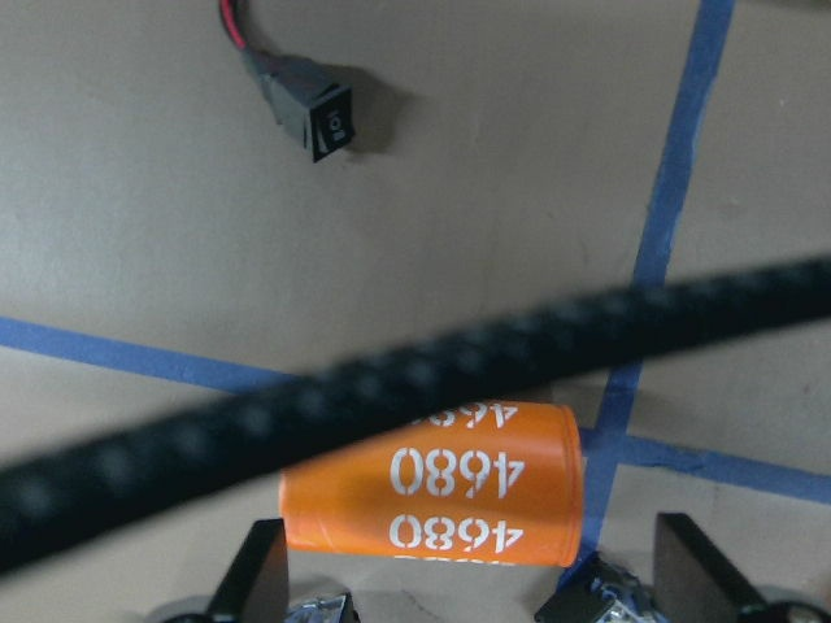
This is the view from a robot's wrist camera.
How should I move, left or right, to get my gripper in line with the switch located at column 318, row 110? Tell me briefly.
Left for the switch located at column 318, row 110.
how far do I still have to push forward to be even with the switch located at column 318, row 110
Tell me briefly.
Around 0.019 m to go.
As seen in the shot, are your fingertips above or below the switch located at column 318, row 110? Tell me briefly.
In the shot, the fingertips are below the switch located at column 318, row 110.
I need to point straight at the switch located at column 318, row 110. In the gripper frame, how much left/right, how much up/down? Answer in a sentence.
The gripper should go 0.040 m to the left and 0.112 m up.
